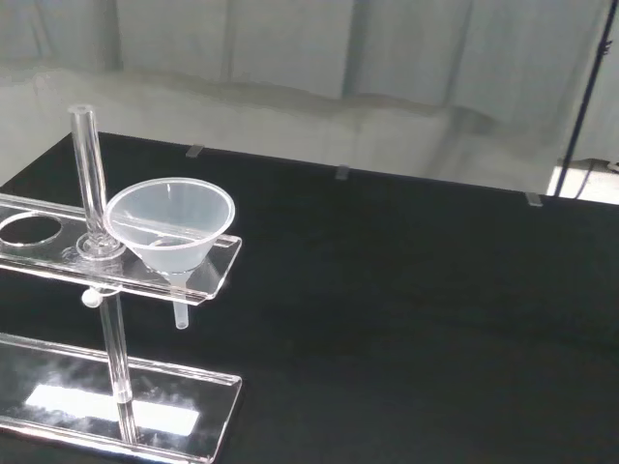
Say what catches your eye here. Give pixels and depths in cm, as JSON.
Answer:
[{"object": "funnel", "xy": [173, 226], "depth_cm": 45.0}]

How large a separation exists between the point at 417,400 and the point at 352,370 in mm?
69

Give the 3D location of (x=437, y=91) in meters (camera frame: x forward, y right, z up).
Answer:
(1.179, 0.249, 0.282)

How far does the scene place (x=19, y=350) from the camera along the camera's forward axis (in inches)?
23.07

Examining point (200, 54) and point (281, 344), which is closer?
point (281, 344)

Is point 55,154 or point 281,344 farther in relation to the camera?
point 55,154

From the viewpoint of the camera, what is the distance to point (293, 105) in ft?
4.214

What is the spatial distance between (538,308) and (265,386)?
343mm

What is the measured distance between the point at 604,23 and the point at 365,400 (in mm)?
851

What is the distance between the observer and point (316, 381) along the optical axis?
583 millimetres

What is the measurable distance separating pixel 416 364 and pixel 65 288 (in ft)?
1.296

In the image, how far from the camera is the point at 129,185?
34.15 inches

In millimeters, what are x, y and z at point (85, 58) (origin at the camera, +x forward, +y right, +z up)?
(1321, -502, 388)

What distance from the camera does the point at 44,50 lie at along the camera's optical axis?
1342 millimetres

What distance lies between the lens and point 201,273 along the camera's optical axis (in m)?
0.425

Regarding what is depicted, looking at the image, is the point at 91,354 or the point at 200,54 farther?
the point at 200,54

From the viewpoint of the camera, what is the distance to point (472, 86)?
3.824 feet

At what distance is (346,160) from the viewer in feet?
4.453
